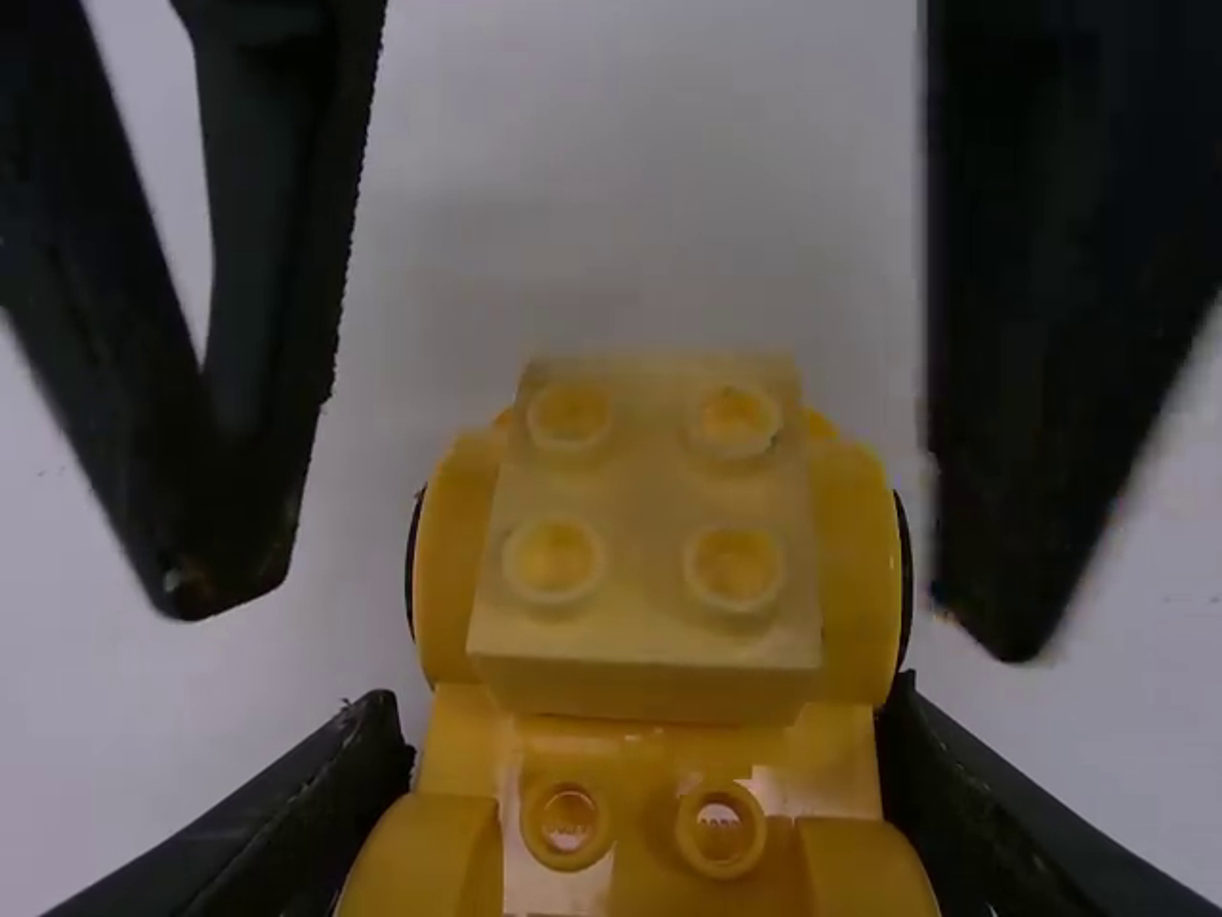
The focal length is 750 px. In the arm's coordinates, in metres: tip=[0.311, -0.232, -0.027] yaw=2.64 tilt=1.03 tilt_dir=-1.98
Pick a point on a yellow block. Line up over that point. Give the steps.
Yellow block: pixel (646, 591)
Spot straight below the gripper: (631, 736)
Error right in the image ~ 0.006 m
Error up in the image ~ 0.008 m
Image right, in the arm's axes = (cos(yaw), sin(yaw)) = (cos(2.64), sin(2.64)) = (-0.877, 0.481)
Image up, in the arm's axes = (-sin(yaw), cos(yaw)) = (-0.481, -0.877)
Move = error right * image right + error up * image up = 0.006 * (-0.877, 0.481) + 0.008 * (-0.481, -0.877) = (-0.009, -0.004) m
New position = tip + move = (0.311, -0.232) + (-0.009, -0.004) = (0.302, -0.236) m
Distance to move = sqrt((-0.009)**2 + (-0.004)**2) = 0.010 m
Already lined up (within 0.02 m)? 0.010 < 0.02, so yes
